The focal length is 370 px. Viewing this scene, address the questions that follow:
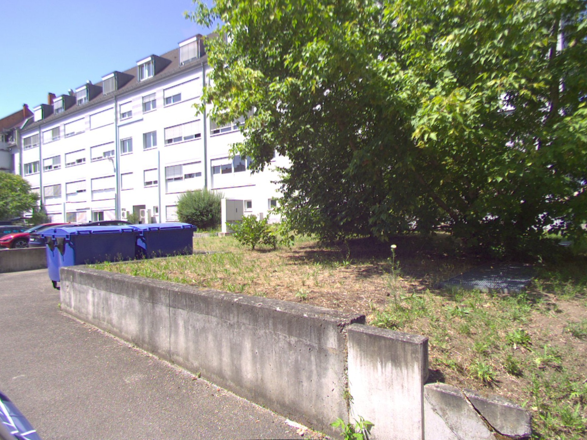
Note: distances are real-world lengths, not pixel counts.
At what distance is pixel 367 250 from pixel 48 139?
45.6 m

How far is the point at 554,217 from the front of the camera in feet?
17.1

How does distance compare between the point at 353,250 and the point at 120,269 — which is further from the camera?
the point at 353,250

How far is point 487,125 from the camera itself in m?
4.01

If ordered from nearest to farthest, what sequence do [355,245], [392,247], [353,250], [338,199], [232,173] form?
[338,199] → [353,250] → [392,247] → [355,245] → [232,173]

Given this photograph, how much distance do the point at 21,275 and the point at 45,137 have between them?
3852cm

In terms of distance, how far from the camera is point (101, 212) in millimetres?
34722

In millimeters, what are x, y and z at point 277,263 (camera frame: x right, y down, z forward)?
(-243, 650, 5554)

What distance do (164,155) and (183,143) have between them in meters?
2.40

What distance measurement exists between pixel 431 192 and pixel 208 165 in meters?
23.1

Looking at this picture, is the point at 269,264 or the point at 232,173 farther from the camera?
the point at 232,173

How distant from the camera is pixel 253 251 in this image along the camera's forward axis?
778 centimetres

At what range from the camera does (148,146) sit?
31829 millimetres

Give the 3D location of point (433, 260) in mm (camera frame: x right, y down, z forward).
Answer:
(1977, 557, 5204)

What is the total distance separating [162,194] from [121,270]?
2561 centimetres

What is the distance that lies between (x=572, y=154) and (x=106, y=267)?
5.95 metres

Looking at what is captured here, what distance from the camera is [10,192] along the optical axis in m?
38.8

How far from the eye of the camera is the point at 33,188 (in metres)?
43.1

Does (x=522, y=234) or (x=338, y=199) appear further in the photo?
(x=338, y=199)

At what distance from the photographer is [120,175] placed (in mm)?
32877

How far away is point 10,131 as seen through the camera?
2114 inches

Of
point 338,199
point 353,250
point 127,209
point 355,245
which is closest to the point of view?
point 338,199

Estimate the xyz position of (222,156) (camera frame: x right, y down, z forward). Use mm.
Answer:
(-5008, -4359, 25706)
